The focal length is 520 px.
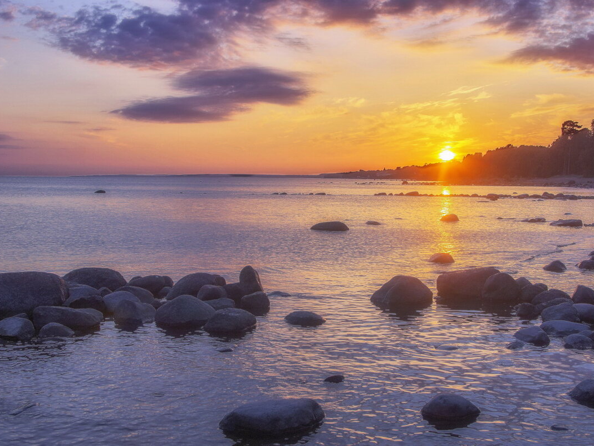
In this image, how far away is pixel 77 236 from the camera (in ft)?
107

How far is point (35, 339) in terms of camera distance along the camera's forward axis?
11742mm

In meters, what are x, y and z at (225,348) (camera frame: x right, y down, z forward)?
(-1.52, 2.67, 11.01)

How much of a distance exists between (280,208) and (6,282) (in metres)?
52.8

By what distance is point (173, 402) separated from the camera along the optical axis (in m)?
8.29

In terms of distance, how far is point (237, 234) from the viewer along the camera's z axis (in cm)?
3538

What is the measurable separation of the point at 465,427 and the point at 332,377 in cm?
244

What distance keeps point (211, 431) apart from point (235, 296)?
829 cm

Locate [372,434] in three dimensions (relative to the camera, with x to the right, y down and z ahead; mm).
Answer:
(1049, 2948, 7213)

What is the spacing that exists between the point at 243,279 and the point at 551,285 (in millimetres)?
10486

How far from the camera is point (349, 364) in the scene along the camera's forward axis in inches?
391

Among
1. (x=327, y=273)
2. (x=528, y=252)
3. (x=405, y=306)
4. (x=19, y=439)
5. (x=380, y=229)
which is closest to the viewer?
(x=19, y=439)

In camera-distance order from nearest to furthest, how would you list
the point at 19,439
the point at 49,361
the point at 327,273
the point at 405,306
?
the point at 19,439, the point at 49,361, the point at 405,306, the point at 327,273

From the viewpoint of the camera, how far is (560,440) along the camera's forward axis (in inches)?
276

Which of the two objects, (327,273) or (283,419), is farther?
(327,273)

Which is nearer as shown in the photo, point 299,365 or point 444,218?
point 299,365

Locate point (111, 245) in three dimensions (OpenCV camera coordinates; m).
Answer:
(-10.30, 1.25, 28.77)

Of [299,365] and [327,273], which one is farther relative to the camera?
[327,273]

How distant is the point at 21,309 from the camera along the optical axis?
1342cm

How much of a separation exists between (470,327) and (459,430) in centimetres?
570

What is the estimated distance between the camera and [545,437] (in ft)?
23.2

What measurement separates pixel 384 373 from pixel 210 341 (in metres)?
4.18

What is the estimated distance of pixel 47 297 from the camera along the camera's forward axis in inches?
541
